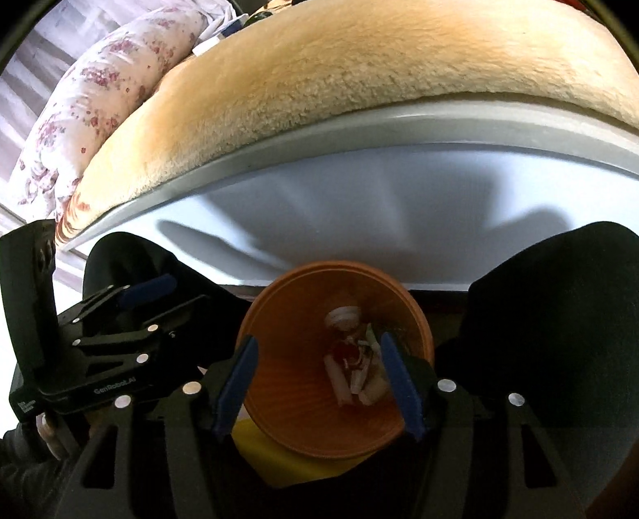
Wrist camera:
> the depth at the surface at 152,265, in cm? Format: JSON
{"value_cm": 26.1}
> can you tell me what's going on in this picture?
a gripper with blue-tipped fingers is positioned over an orange bin with some whitish items in it, between someone's dark-clothed legs, next to a white surface topped with a fluffy tan blanket and a floral fabric item.
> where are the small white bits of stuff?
inside the orange bin
> Which is the more faraway one, the orange bin located at 302,410 or the surface at 385,80? Format: JSON
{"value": "orange bin located at 302,410"}
> Estimate the camera's range to the surface at 353,393. In cm, please. Format: JSON
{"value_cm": 43.7}
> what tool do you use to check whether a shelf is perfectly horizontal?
a spirit level
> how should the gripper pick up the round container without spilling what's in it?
grip it gently by the sides and keep it upright as you lift.
> Do you think the plush blanket located at 338,73 or the surface at 261,256 is closer to the camera? Format: JSON
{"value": "plush blanket located at 338,73"}
